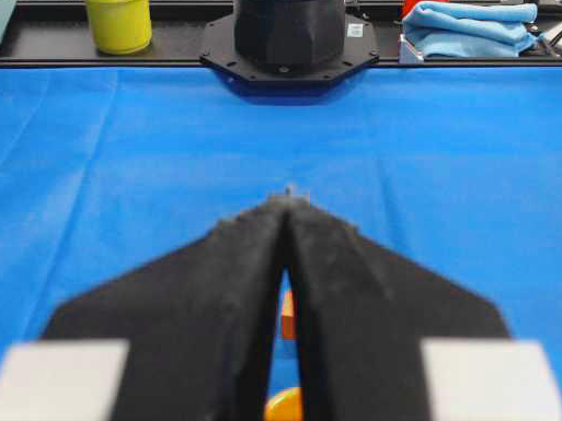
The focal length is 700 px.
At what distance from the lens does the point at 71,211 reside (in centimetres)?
62.0

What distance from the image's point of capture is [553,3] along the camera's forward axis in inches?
39.05

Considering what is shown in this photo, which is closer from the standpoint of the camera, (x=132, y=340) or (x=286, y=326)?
(x=132, y=340)

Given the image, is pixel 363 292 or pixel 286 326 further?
pixel 286 326

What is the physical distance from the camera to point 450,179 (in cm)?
66.1

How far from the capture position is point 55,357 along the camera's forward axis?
64 mm

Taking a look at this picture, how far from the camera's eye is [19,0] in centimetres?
96.7

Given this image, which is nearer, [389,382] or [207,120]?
[389,382]

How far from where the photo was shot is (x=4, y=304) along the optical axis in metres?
0.530

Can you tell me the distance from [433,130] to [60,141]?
1.269ft

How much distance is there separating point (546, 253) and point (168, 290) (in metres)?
0.558

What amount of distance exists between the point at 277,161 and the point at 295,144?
0.036m

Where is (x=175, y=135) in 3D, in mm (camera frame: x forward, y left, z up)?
(722, 109, 79)

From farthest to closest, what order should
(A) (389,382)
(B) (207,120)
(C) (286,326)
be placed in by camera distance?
(B) (207,120) > (C) (286,326) > (A) (389,382)

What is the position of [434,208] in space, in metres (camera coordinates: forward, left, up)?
(0.625, -0.137, 0.002)

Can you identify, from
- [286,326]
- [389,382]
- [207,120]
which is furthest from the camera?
[207,120]

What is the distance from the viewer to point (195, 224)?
0.606 meters

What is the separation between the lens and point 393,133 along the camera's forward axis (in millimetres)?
729

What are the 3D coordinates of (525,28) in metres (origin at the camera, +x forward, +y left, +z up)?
(0.882, -0.312, 0.232)

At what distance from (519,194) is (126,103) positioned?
427 millimetres

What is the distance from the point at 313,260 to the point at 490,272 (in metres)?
0.502

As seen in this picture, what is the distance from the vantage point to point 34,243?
58.5 cm

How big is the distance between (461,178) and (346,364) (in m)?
0.625
